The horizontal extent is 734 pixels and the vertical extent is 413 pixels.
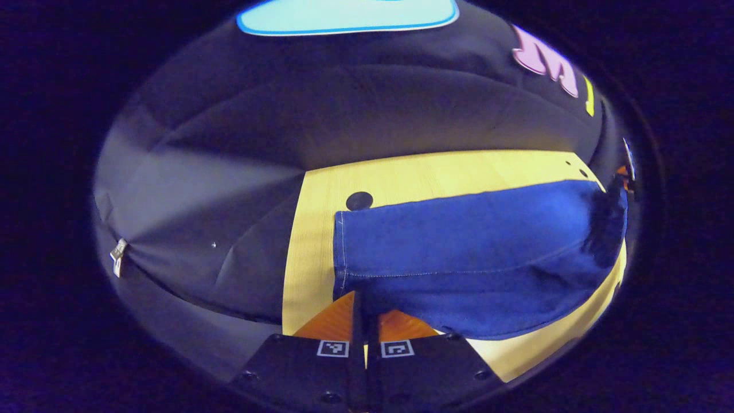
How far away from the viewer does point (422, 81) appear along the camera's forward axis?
0.205m

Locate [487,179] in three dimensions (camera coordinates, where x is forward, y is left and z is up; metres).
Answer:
(0.368, -0.293, 0.083)

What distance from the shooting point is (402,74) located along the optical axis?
191mm

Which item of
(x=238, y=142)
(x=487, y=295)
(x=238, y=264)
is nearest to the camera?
(x=487, y=295)

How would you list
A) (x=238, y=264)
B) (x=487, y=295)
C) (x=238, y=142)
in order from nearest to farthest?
1. (x=487, y=295)
2. (x=238, y=142)
3. (x=238, y=264)

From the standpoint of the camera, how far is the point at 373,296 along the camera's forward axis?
242 millimetres

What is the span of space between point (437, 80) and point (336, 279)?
39.2cm

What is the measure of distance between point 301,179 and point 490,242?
0.464m

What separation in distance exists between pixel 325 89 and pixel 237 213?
38.5 cm

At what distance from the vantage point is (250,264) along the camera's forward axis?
39.3 cm

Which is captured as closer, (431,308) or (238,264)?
(431,308)

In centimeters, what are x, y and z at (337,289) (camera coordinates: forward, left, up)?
(25.8, 4.5, -14.1)

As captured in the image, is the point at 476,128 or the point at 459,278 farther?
the point at 476,128

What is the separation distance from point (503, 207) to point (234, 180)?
1.950 ft

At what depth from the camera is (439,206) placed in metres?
0.329

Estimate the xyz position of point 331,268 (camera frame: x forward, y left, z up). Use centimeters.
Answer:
(28.7, 5.7, -11.1)

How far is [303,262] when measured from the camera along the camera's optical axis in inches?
11.75

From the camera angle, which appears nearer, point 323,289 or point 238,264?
point 323,289

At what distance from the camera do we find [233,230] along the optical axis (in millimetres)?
395

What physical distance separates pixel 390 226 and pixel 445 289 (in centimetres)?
15.2

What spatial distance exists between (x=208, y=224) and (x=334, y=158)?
37.4cm

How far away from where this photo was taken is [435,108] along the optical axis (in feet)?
0.874

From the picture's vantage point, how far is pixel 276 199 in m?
0.452
